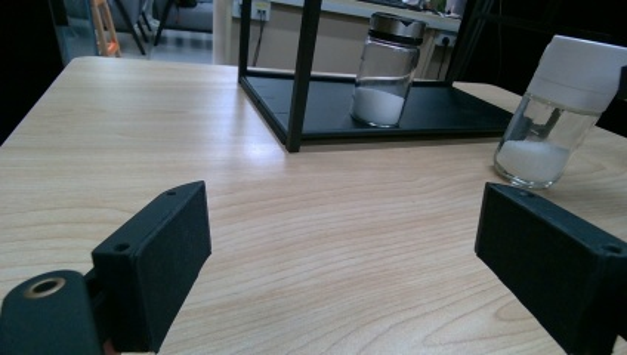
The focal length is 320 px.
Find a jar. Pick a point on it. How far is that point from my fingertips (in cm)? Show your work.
Where the fingertips would meet: pixel (342, 195), depth ≈ 11.2 cm
Jar: pixel (391, 55), depth ≈ 31.0 cm
Ahead = object depth - fingertip depth = 31.0 - 11.2 = 19.8 cm
Right of the fingertips ≈ 6.6 cm
Down from the fingertips ≈ -12.4 cm
Straight-line distance = √(ahead² + right² + down²) = √(19.8² + 6.6² + (-12.4)²) = 24.3 cm
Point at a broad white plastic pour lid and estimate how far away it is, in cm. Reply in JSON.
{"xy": [575, 79], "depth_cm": 24.9}
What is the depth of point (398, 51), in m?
0.307
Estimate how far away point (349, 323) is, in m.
0.150
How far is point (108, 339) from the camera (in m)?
0.063
